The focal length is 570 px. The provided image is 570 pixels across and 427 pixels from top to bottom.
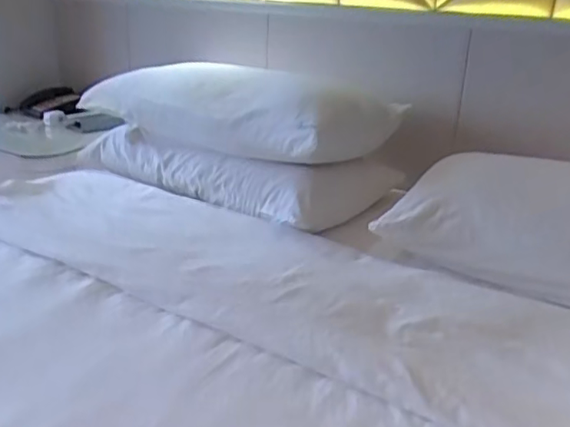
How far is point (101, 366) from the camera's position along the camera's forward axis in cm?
77.8

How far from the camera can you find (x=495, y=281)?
3.383ft

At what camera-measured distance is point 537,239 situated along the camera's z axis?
1046 millimetres

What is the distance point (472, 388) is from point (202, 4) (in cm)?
176.4

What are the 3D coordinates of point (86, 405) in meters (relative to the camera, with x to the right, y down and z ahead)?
(-0.244, 0.236, 0.701)

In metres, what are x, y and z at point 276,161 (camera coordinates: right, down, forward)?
(-0.020, -0.119, 1.310)

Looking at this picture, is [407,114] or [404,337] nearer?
[404,337]

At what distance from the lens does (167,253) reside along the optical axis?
1.093m

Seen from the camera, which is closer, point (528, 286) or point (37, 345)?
point (37, 345)

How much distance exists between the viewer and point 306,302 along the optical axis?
3.094 ft

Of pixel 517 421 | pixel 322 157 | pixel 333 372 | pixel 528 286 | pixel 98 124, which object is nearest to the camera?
pixel 517 421

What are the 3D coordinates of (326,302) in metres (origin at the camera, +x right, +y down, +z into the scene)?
(0.067, 0.146, 0.936)

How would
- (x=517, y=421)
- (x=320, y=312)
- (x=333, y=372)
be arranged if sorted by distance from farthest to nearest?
(x=320, y=312)
(x=333, y=372)
(x=517, y=421)

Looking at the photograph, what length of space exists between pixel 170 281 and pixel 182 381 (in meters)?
0.260

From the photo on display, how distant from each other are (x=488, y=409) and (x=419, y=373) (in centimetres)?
9.8

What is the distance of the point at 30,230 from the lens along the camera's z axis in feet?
3.977

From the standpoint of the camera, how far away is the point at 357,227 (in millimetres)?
1267

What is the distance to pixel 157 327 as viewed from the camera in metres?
0.909

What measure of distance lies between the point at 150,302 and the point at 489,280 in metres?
0.604

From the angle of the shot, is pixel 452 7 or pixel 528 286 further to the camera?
pixel 452 7

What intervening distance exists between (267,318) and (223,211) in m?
0.464

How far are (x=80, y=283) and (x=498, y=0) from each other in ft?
4.644

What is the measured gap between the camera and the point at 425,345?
2.826 feet
